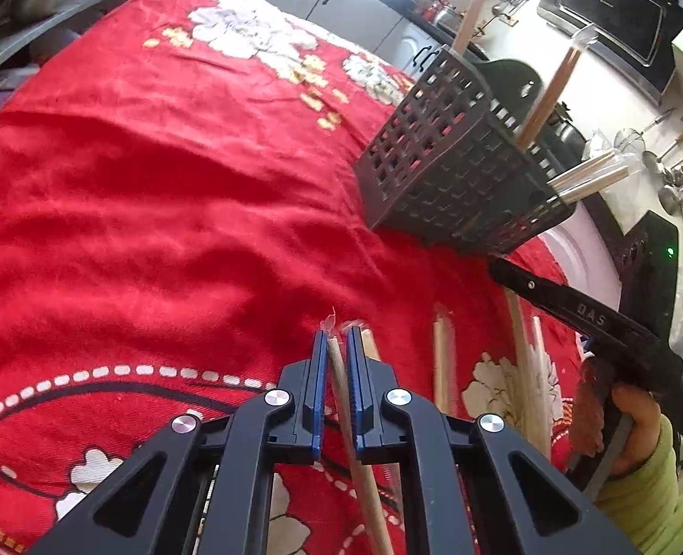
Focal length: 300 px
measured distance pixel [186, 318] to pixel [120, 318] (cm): 3
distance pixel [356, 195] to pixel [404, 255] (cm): 5
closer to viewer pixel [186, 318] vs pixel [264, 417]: pixel [264, 417]
